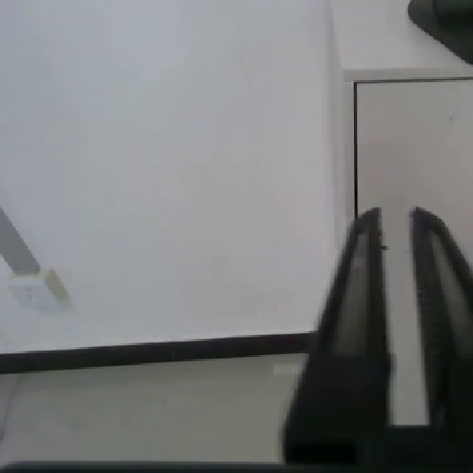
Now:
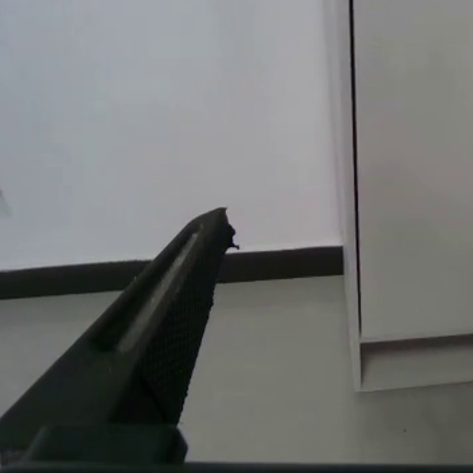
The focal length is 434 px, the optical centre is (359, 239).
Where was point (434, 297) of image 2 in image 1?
[414, 408]
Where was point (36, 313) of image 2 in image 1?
[89, 381]
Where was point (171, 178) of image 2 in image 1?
[208, 287]
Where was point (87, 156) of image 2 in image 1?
[142, 273]
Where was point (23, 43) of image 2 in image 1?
[101, 201]
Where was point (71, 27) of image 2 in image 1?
[140, 191]
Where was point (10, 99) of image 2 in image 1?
[85, 236]
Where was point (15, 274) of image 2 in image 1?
[72, 351]
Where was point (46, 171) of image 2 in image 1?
[107, 282]
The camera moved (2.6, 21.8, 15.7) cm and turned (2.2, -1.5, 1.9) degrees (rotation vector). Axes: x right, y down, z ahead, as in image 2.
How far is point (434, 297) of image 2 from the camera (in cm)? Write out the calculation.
In image 1: (414, 408)
Lens distortion: small
Corrected for the turn = (414, 408) rotated by (-2.2, 1.5, -1.9) degrees = (433, 426)
Disparity in y = 426 - 297 = 129 px
Pixels from centre = 426 - 239 = 187 px
Depth = (focal length · move down - pixels from centre · move ahead) / disparity = (434 · 21.8 - 187 · 15.7) / 129 = (9461.2 - 2935.9) / 129 = 6525.3 / 129 = 50.6 cm
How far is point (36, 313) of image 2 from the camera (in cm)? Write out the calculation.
In image 1: (89, 381)
Lens distortion: small
Corrected for the turn = (89, 381) rotated by (-2.2, 1.5, -1.9) degrees = (106, 406)
Disparity in y = 406 - 313 = 93 px
Pixels from centre = 406 - 239 = 167 px
Depth = (focal length · move down - pixels from centre · move ahead) / disparity = (434 · 21.8 - 167 · 15.7) / 93 = (9461.2 - 2621.9) / 93 = 6839.3 / 93 = 73.5 cm
